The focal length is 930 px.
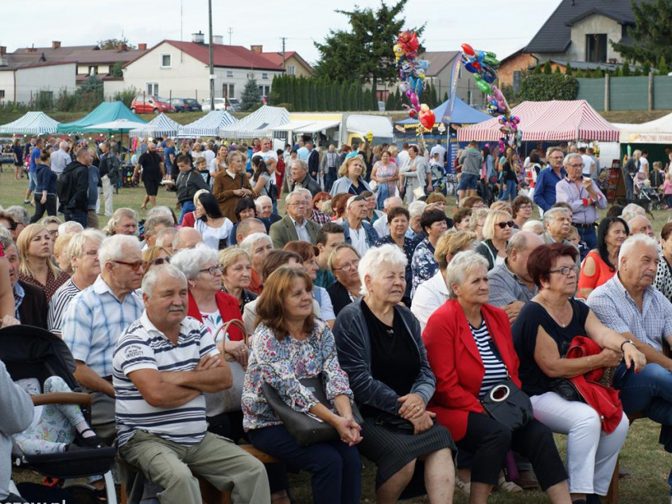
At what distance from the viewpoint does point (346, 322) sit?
480cm

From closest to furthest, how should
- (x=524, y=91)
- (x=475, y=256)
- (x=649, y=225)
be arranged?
(x=475, y=256), (x=649, y=225), (x=524, y=91)

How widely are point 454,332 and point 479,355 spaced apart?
0.18 m

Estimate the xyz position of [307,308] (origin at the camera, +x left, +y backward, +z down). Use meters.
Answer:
(0.14, -4.53, 0.28)

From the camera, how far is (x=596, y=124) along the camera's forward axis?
79.4 ft

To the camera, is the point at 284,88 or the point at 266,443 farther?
the point at 284,88

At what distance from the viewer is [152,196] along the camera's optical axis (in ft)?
70.1

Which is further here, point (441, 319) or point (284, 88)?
point (284, 88)

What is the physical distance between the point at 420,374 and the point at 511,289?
1.62m

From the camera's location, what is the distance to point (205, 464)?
4218 millimetres

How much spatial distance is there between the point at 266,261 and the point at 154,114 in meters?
49.1

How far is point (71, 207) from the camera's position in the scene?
1318 centimetres

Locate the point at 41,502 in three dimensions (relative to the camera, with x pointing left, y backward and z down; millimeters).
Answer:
(1211, -3796, 1029)

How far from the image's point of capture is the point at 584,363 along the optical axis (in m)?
5.04

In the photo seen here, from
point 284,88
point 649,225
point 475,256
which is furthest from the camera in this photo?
point 284,88

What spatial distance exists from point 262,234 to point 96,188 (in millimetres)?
8595

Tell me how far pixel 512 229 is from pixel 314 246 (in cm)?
172

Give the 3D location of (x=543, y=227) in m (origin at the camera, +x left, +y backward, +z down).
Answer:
(-1.80, -8.13, -0.21)

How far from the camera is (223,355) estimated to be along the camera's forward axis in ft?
15.6

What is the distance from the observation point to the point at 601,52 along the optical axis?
64691 mm

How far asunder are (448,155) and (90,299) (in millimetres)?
23371

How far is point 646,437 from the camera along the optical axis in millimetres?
6549

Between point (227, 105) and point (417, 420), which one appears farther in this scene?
point (227, 105)
